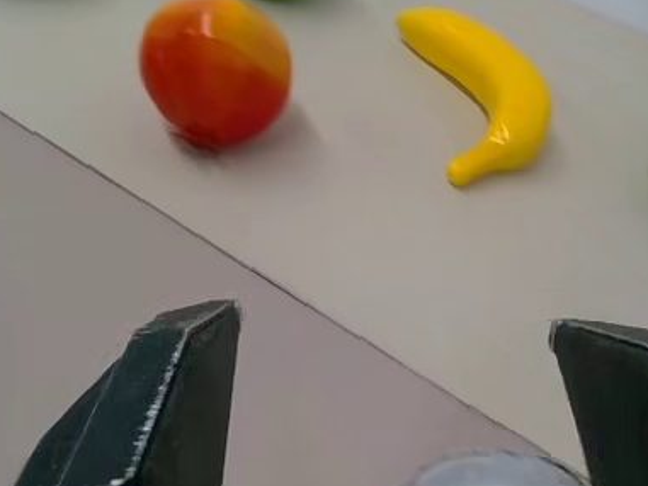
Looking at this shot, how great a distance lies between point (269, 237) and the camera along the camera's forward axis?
0.309 metres

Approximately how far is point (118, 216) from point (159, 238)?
0.023m

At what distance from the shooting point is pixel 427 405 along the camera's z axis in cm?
25.0

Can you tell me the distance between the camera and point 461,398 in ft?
0.832

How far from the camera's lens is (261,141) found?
0.364m

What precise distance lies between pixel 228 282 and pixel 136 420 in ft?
0.728

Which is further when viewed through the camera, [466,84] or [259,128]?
[466,84]

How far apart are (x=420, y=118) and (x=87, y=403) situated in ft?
1.189

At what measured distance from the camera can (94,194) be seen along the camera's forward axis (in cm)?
31.5

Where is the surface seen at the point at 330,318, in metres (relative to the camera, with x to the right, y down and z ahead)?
(0.003, 0.032, 0.277)

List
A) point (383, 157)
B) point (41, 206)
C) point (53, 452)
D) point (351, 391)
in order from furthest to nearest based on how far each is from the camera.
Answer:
1. point (383, 157)
2. point (41, 206)
3. point (351, 391)
4. point (53, 452)

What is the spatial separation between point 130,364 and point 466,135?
35.1 centimetres

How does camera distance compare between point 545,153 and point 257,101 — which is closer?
point 257,101

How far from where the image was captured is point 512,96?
36.9 cm

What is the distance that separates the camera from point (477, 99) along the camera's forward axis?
427mm

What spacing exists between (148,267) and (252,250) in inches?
1.78

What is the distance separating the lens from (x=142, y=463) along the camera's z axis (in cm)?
6.0

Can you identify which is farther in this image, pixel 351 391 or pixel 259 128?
pixel 259 128

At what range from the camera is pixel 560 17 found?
550mm

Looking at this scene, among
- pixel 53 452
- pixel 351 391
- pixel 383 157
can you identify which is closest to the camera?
pixel 53 452

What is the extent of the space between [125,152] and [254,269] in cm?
10.2

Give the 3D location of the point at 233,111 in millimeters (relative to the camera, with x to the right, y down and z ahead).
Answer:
(-42, -61, 320)

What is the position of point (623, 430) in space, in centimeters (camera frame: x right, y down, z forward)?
(3.6, 2.3, 7.8)
